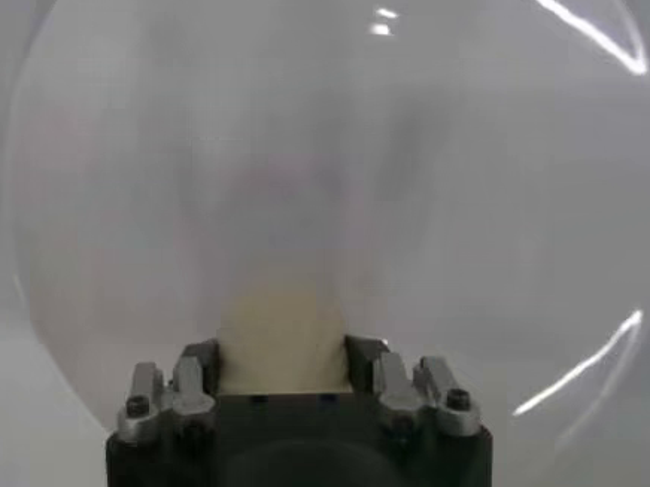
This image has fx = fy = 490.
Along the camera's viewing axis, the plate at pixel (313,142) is 25.0 centimetres out.
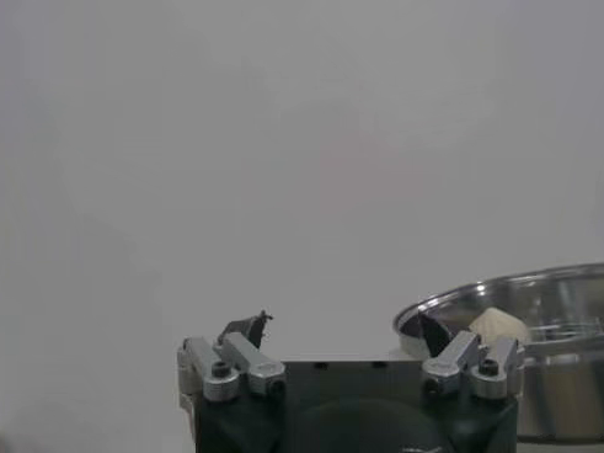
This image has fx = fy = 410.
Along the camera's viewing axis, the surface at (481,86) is 71.9 centimetres out.
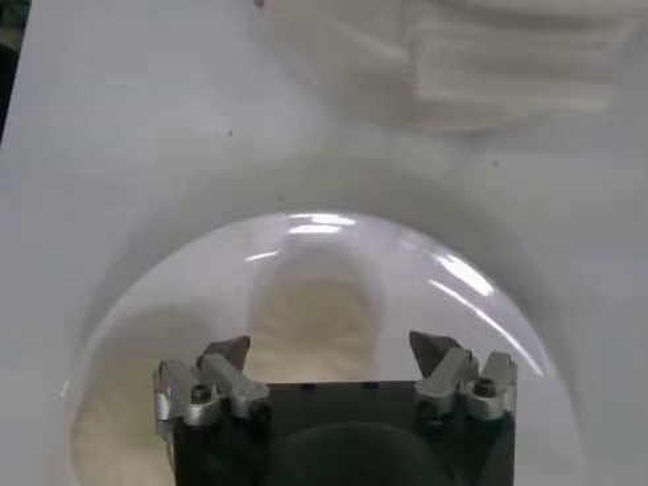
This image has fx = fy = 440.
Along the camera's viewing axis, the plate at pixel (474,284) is 27.0 centimetres out.
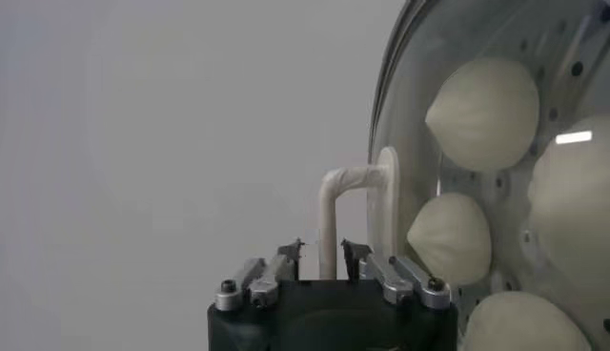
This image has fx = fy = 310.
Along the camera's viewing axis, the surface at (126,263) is 47.1 centimetres out.
